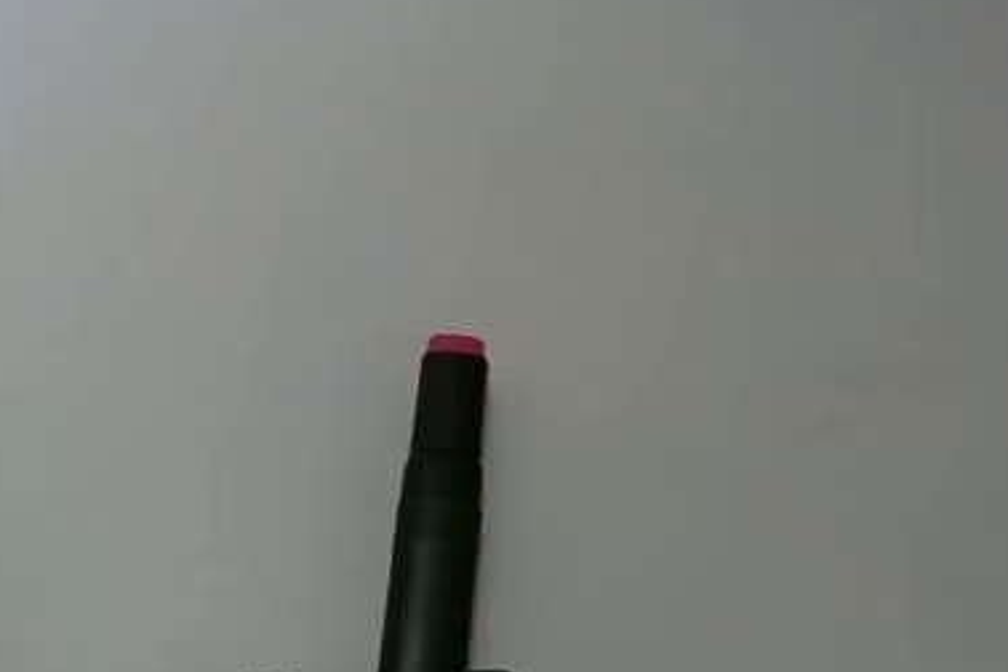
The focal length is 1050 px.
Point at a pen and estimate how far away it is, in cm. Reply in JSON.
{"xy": [420, 596], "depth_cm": 19.5}
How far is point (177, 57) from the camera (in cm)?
27.4
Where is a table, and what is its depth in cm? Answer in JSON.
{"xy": [793, 86], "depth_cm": 28.7}
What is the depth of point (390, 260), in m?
0.254
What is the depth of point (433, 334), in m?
0.245
